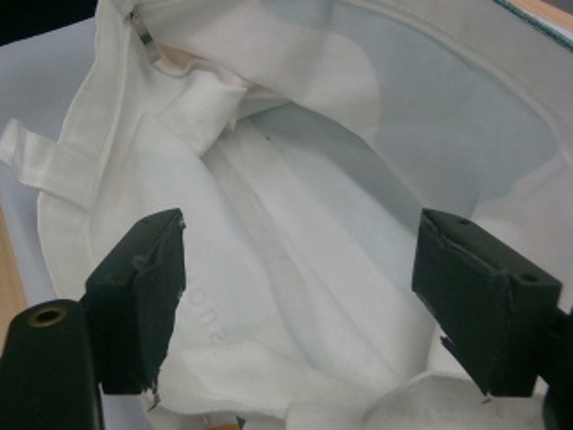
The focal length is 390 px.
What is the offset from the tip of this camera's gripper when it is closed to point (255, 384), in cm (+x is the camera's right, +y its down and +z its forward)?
(-1.5, 5.9, 3.8)

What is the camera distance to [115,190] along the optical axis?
214 millimetres

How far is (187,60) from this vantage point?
10.51 inches

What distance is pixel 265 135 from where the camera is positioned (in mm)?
306

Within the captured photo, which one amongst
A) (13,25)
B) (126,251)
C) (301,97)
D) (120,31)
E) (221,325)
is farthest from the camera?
(13,25)

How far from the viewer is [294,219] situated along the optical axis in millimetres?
264

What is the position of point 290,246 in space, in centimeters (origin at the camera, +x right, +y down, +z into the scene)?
(0.3, 2.0, 25.3)

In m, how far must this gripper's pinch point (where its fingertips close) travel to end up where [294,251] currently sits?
0.139

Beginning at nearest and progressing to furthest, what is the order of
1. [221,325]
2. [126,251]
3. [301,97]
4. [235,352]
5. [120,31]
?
[126,251] < [235,352] < [221,325] < [120,31] < [301,97]

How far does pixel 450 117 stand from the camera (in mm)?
223

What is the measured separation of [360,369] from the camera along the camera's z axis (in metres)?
0.210

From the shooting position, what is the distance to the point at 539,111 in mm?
177

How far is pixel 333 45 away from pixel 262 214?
0.378 feet

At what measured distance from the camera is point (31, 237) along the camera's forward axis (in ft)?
0.898

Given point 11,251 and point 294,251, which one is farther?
point 11,251

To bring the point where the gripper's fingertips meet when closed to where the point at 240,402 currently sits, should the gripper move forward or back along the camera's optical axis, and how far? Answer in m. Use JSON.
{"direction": "forward", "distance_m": 0.029}

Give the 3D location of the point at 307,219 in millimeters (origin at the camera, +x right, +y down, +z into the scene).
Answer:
(14, 3, 264)

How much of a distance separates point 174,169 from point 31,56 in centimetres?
29.6

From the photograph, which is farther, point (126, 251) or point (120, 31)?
point (120, 31)

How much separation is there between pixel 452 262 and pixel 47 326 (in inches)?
3.09

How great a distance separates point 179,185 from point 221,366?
104 millimetres

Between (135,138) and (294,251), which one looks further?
(294,251)

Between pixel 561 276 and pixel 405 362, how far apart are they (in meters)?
0.087

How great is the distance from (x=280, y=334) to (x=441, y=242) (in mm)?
121

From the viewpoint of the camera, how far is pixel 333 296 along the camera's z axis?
23.3cm

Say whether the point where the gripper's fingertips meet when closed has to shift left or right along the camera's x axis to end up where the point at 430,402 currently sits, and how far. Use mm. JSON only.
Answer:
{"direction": "right", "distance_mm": 46}

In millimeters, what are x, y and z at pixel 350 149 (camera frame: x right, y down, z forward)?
(47, -49, 294)
